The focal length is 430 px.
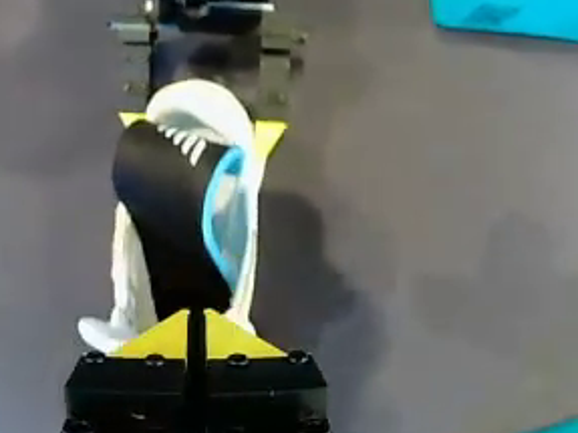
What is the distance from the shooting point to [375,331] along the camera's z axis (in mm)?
351

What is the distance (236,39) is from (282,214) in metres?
0.150

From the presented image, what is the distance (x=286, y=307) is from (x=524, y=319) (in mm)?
232

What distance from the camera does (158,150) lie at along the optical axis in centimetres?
20.1

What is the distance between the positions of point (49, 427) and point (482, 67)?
542 mm

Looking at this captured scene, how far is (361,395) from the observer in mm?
356

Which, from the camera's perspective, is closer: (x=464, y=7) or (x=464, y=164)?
(x=464, y=7)

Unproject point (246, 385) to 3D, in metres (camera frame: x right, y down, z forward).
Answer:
(-0.007, 0.036, 0.085)

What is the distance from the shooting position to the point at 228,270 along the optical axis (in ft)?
0.791

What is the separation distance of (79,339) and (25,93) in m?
0.237

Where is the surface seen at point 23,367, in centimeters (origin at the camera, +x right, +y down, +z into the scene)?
(-25.2, 16.2, 34.4)

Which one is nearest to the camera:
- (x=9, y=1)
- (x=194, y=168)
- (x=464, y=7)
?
(x=194, y=168)

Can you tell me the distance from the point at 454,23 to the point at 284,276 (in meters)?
0.257

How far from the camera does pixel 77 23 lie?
0.322m

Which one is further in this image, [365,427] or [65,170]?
[365,427]

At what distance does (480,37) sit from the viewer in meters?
0.336

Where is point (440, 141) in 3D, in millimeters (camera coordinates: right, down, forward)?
(130, -58, 342)

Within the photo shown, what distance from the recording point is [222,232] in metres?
0.256

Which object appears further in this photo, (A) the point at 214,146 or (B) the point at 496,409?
(B) the point at 496,409

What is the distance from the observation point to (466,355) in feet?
1.169

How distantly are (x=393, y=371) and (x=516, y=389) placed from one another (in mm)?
146

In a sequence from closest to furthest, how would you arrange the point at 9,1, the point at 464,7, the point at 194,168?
the point at 194,168
the point at 464,7
the point at 9,1

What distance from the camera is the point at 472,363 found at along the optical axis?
35.7 cm
